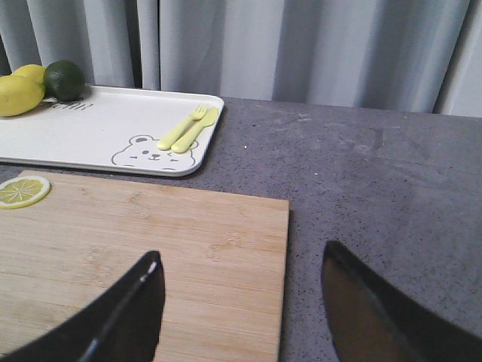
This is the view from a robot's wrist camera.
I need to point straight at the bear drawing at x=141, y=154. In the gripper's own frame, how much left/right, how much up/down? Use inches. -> left: 6 inches, then down: 4 inches
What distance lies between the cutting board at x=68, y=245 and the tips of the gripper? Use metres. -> 0.29 metres
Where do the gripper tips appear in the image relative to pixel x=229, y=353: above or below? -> above
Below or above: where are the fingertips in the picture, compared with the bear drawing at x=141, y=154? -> below
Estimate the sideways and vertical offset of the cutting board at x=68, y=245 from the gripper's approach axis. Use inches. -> left: 7 inches, then down: 5 inches
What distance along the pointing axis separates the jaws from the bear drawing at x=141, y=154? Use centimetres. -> 40 centimetres
